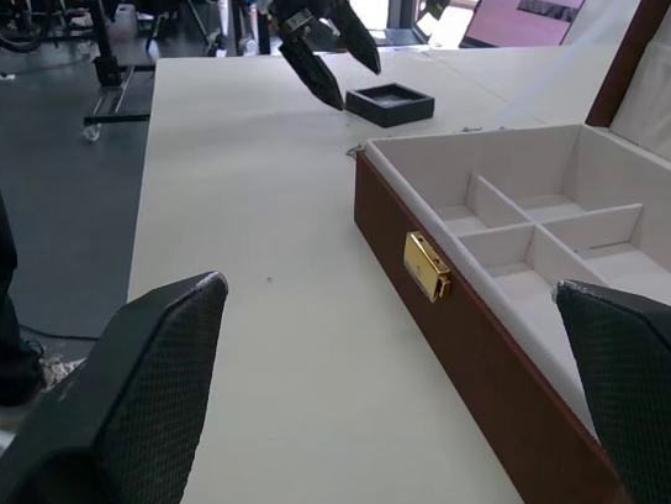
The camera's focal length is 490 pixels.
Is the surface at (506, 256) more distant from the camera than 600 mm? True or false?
False
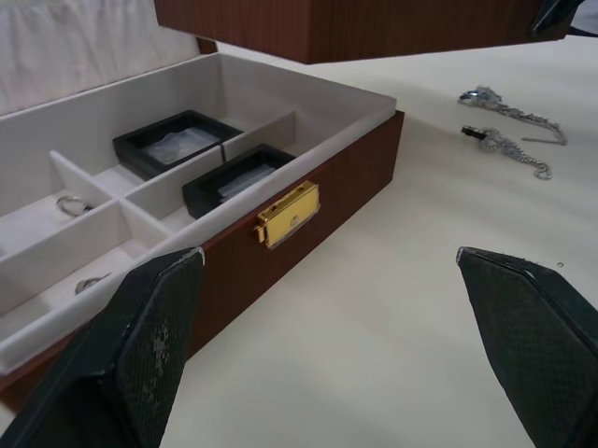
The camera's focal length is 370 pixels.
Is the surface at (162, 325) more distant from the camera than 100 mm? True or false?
False
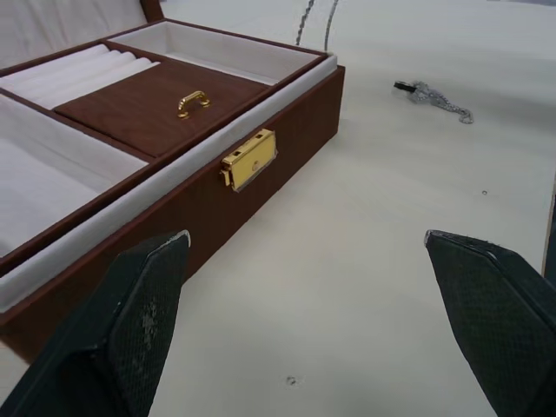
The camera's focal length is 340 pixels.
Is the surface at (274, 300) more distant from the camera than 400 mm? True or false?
False
